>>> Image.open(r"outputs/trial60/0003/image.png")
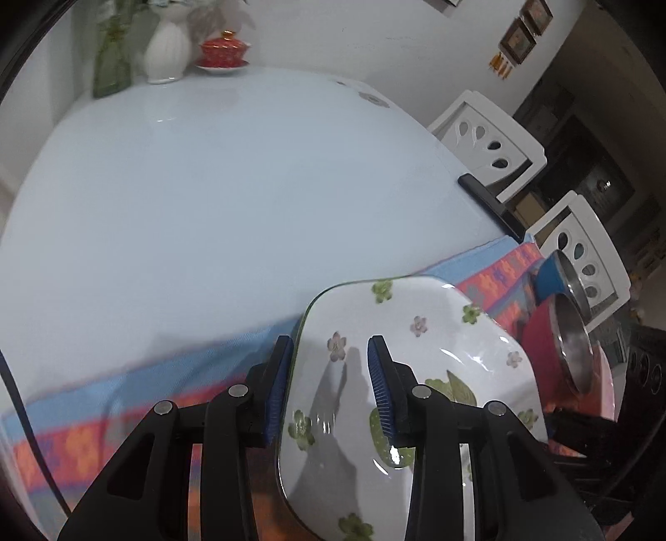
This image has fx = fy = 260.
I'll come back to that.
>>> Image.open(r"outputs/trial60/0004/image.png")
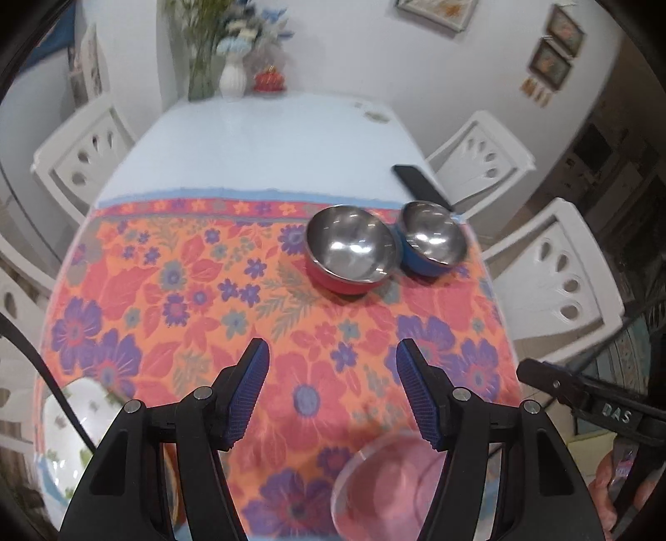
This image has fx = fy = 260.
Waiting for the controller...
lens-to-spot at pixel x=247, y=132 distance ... 20 inches
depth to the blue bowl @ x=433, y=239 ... 15 inches
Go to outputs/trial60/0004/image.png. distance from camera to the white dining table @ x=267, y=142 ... 20 inches
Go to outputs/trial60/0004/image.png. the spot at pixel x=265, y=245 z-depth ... 14 inches
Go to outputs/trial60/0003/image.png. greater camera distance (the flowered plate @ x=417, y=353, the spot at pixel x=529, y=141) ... the spot at pixel x=529, y=141
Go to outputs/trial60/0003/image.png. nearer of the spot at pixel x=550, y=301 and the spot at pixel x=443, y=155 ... the spot at pixel x=550, y=301
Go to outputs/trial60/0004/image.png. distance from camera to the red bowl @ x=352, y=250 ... 14 inches
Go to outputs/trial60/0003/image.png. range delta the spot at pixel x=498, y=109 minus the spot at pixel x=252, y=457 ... 17 inches
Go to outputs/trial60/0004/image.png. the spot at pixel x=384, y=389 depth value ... 11 inches
